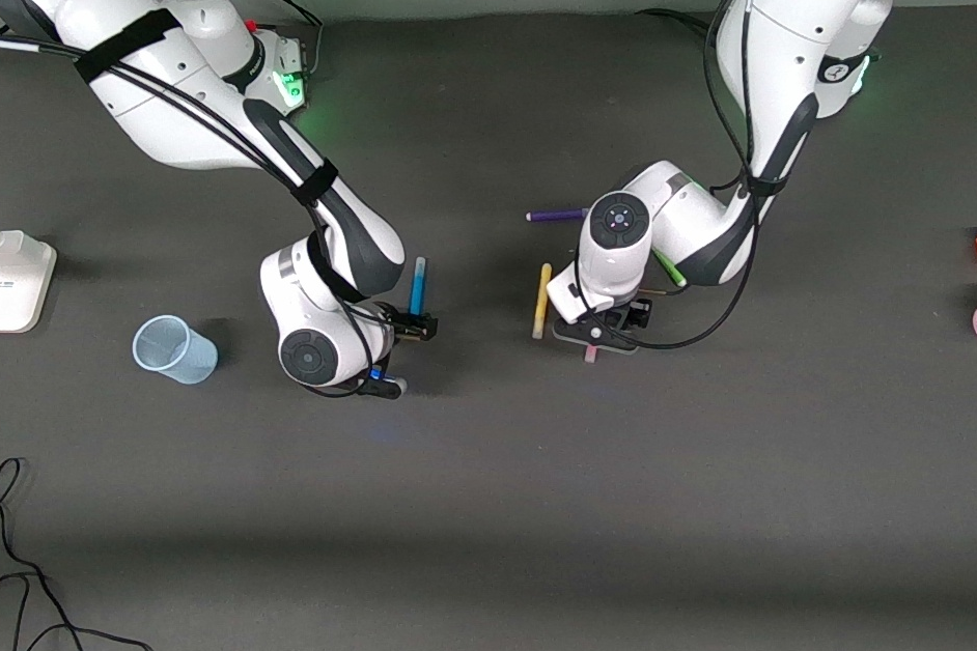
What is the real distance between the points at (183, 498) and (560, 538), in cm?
57.6
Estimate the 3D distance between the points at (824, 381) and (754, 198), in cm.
43.6
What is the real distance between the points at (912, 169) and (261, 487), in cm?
120.7
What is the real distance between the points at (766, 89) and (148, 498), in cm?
102.0
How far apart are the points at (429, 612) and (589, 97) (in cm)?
91.6
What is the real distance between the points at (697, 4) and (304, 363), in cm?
104.4
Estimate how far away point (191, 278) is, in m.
1.168
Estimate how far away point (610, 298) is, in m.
0.891
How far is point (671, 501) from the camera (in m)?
1.004
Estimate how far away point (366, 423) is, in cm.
106.6
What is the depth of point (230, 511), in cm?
101.9
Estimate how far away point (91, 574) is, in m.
0.999
